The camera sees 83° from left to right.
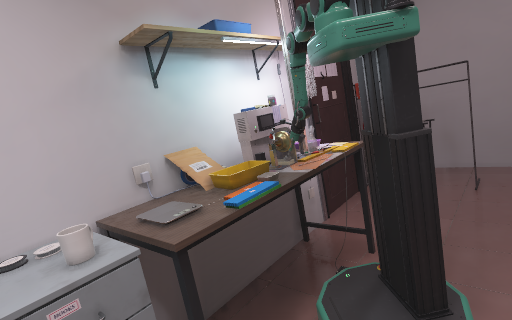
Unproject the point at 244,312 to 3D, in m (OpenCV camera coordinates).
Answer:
(-0.064, 0.844, 1.617)

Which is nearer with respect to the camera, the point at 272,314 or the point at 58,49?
the point at 58,49

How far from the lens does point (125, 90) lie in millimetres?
1330

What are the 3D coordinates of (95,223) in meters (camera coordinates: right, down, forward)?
(-0.669, 0.265, 1.218)

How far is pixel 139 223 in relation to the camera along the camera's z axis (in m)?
1.07

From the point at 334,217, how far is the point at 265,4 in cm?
183.7

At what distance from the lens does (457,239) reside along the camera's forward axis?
1913 millimetres

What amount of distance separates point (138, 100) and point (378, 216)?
1.18 m

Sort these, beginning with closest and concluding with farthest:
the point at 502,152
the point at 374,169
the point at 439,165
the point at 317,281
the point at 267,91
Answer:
the point at 374,169 < the point at 317,281 < the point at 267,91 < the point at 502,152 < the point at 439,165

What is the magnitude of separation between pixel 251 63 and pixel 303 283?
4.744 feet

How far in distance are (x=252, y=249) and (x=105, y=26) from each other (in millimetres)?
1473

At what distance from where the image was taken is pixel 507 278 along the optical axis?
58.35 inches

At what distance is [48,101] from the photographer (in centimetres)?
111.1

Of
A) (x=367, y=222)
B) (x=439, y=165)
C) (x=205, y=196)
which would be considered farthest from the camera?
(x=439, y=165)

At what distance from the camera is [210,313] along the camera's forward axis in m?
1.64

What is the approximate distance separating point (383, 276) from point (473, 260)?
2.653ft

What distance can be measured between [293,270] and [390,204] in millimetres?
1065

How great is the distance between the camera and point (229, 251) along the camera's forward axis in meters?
1.76

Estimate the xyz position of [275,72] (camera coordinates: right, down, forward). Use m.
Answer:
(0.144, -0.646, 2.157)

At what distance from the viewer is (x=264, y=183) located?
119.0cm

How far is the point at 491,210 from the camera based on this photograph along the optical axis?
2.20 m

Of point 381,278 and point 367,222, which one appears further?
point 367,222

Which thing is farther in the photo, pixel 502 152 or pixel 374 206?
pixel 502 152
